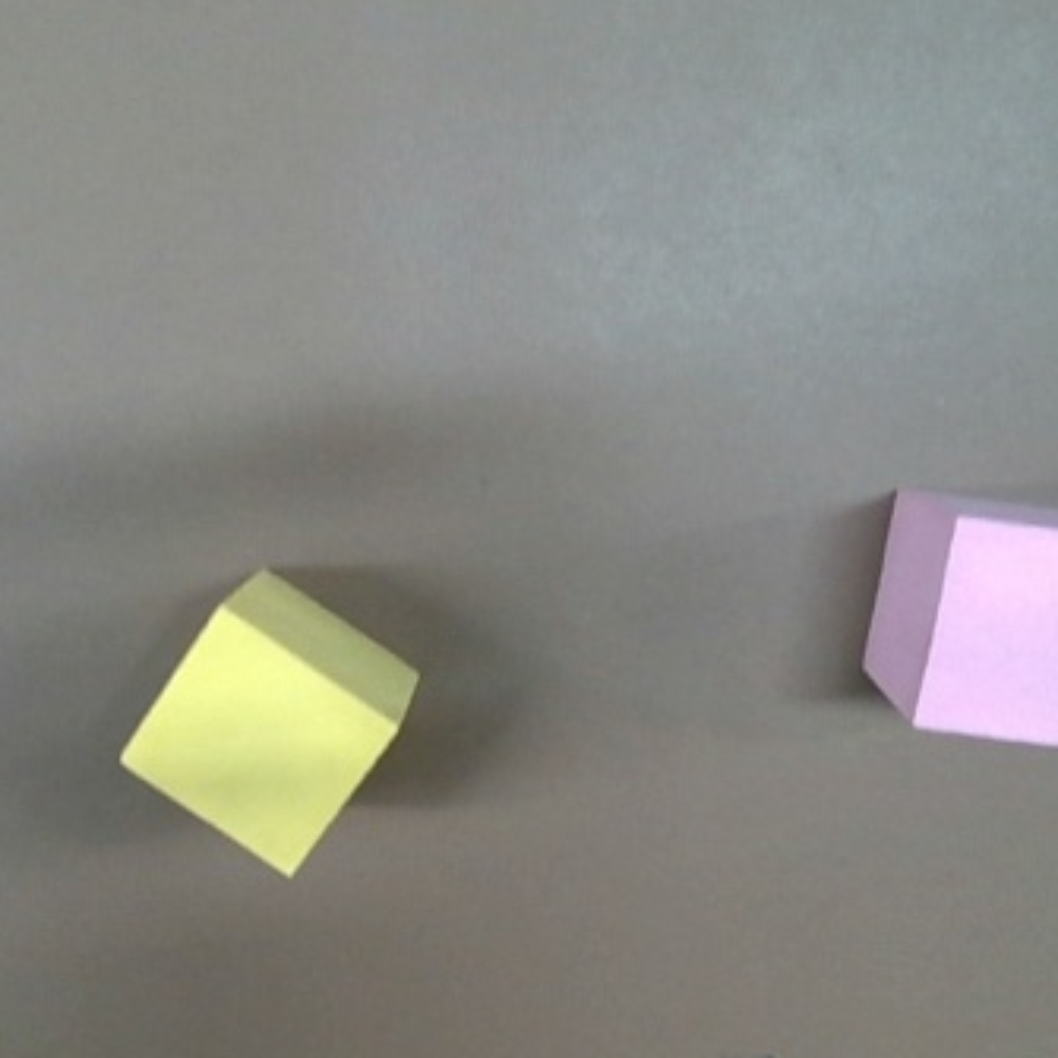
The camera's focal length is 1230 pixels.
### To set a block down between the yellow block near (266,727) and the loose pink block near (1015,626) in the image, which side of the yellow block near (266,727) should it go on, right or left?
right

### To move the loose pink block near (1015,626) toward the frame edge it is already nearest, should the wrist yaw right or left?
left

### Which half of the picture would contain the yellow block near (266,727), left or right, after a flip that keeps the top and bottom edges where they are?
right

